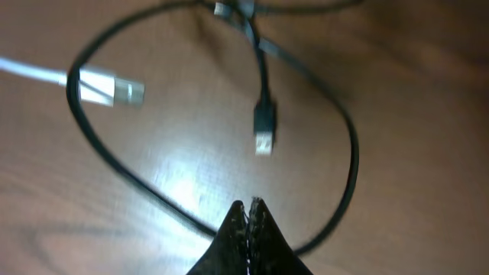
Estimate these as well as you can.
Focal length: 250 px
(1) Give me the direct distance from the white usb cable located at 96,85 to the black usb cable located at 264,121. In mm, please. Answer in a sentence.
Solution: distance from the white usb cable located at 96,85 to the black usb cable located at 264,121 is roughly 131 mm
